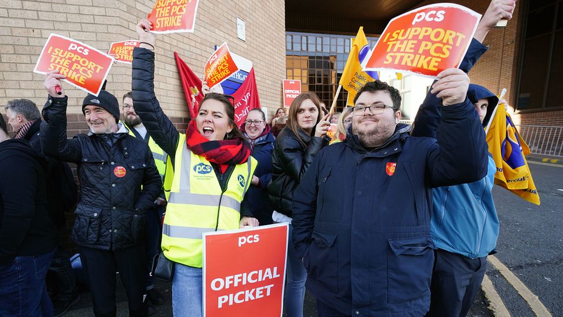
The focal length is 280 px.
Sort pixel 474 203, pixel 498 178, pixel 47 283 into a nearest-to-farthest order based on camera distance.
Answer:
pixel 474 203, pixel 498 178, pixel 47 283

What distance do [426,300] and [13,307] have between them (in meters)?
2.69

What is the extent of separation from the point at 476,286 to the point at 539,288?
1.89 meters

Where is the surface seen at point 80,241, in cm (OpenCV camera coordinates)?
(-153, 63, 211)

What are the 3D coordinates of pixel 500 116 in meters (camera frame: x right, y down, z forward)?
(1.69, -0.32, 2.14)

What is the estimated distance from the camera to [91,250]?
6.98ft

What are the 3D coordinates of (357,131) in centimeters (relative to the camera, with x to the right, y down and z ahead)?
(44, -15, 158)

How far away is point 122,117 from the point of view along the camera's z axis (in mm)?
3830

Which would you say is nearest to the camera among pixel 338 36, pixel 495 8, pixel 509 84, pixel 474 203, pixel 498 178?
pixel 495 8

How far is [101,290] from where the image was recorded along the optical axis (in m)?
2.15

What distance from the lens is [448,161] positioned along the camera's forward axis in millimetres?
1285

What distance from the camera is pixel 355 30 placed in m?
18.5

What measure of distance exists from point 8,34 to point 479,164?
4.77 m

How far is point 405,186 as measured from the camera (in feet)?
4.64

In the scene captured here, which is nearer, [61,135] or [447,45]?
[447,45]

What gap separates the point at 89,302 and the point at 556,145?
50.3 feet

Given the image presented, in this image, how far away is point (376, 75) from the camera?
132 inches

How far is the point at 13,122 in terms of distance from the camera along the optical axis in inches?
99.6

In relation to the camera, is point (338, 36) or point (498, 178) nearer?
point (498, 178)

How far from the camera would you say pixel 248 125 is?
12.3 ft

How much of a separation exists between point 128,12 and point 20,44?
128 cm

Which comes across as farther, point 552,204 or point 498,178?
point 552,204

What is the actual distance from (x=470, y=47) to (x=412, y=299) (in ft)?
4.27
